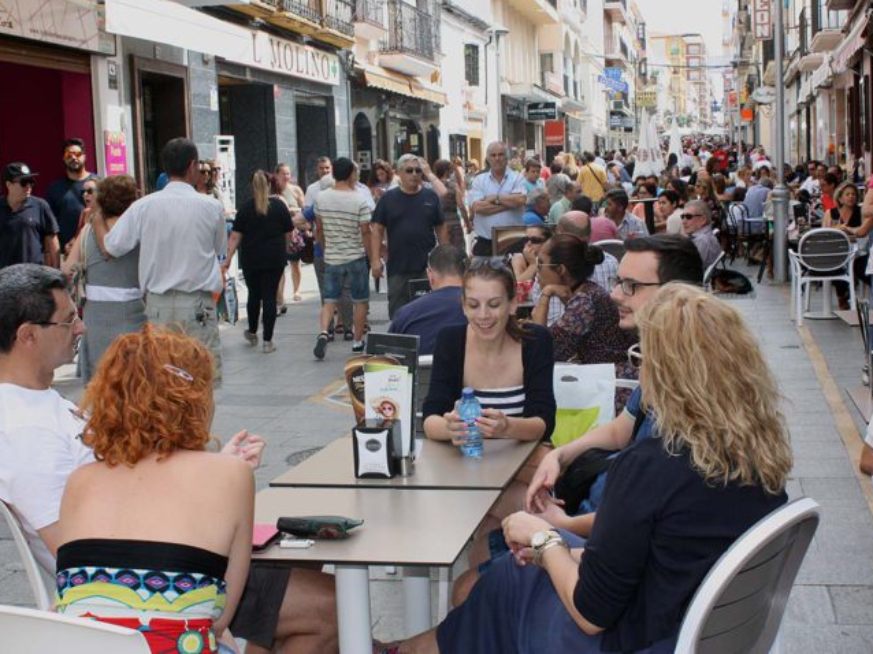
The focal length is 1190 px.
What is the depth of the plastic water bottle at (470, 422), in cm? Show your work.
Edges: (467, 387), (473, 458)
Physical span ~ 24.7 cm
Apparent span = sqrt((473 - 467)**2 + (458 - 387)**2) = 71 px
Distance from the camera = focal length * physical span / apparent span = 1190 * 24.7 / 71 = 414.0 cm
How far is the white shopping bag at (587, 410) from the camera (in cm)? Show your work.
Edges: (559, 363), (559, 446)
Physical span ~ 34.7 cm
Apparent span = 446 - 363 = 83 px
Distance from the camera = focal length * physical span / apparent span = 1190 * 34.7 / 83 = 497.5 cm
